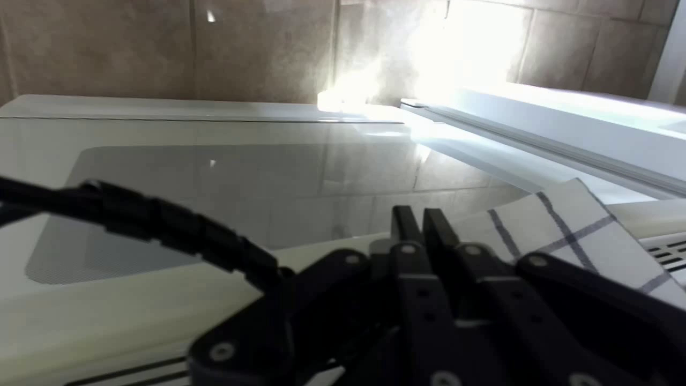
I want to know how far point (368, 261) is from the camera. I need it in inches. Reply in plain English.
4.8 inches from the camera.
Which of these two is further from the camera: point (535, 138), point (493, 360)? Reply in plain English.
Looks like point (535, 138).
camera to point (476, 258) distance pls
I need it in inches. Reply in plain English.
The camera is 4.9 inches from point (476, 258).
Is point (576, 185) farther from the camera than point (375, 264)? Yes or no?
Yes.
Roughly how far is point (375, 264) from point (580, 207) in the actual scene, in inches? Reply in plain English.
They're about 5.8 inches apart.
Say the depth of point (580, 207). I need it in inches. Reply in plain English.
Somewhere near 8.5 inches.
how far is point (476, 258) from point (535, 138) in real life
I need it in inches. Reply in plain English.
About 23.9 inches, straight-line.
